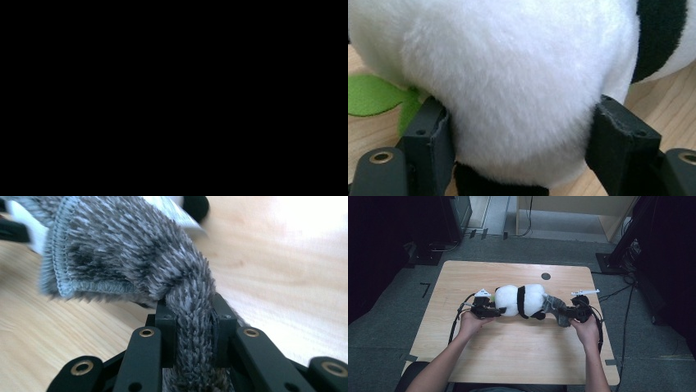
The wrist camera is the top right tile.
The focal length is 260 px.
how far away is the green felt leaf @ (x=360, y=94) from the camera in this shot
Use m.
0.144 meters
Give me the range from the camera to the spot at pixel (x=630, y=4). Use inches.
4.6 inches
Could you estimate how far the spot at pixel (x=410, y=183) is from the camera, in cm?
6.5 centimeters
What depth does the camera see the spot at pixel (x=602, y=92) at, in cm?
9.7 centimeters
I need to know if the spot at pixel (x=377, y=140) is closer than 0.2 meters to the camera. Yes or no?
yes
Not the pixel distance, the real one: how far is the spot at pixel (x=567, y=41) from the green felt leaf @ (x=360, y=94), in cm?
12.6 centimeters
